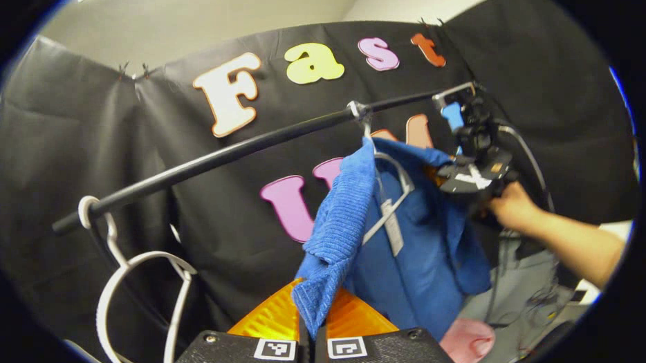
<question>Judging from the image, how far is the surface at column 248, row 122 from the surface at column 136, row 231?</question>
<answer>Approximately 50.1 cm.</answer>
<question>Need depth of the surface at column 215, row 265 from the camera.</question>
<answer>Approximately 59.3 cm.</answer>
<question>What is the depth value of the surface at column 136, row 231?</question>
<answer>Approximately 37.9 cm.</answer>
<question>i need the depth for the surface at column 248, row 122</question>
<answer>Approximately 66.4 cm.</answer>
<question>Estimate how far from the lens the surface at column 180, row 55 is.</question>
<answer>Approximately 67.1 cm.</answer>
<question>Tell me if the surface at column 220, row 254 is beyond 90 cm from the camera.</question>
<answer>No.</answer>
